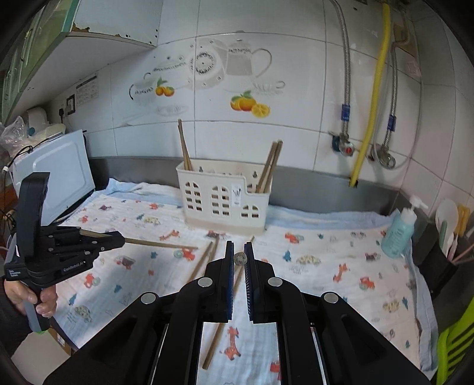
### For my lab report, what is the width of the cream slotted utensil holder?
Maybe 18.6 cm.

### Can you measure the cream slotted utensil holder at pixel column 222, row 198 to the chopstick at pixel column 163, row 245?
Looks like 16.5 cm.

